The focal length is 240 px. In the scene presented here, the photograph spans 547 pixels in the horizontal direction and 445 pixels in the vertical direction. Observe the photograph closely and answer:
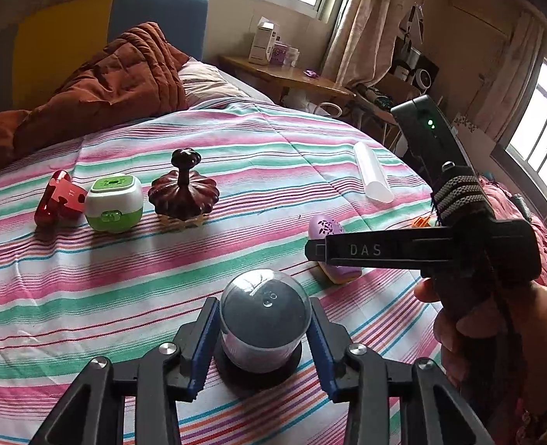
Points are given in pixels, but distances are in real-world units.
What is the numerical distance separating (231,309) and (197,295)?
0.07 meters

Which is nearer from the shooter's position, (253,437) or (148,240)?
(253,437)

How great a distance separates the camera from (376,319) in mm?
184

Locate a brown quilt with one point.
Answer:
(111, 83)

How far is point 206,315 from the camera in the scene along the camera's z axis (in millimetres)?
97

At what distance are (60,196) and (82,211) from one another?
0.03 metres

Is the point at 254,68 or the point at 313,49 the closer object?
the point at 254,68

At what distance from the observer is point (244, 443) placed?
0.09m

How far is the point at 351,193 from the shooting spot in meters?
0.32

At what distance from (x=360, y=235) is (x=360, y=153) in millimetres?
334

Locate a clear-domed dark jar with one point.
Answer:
(264, 326)

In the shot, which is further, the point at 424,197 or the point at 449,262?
the point at 424,197

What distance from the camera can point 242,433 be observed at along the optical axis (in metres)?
0.10

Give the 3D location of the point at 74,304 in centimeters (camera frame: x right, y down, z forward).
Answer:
(-14.2, 5.6, 11.9)

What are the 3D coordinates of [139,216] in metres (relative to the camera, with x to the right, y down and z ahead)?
(-0.107, -0.006, 0.169)

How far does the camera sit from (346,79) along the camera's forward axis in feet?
4.38

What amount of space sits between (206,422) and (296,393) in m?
0.06

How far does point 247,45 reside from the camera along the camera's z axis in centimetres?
104.3

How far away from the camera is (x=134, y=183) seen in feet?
0.55
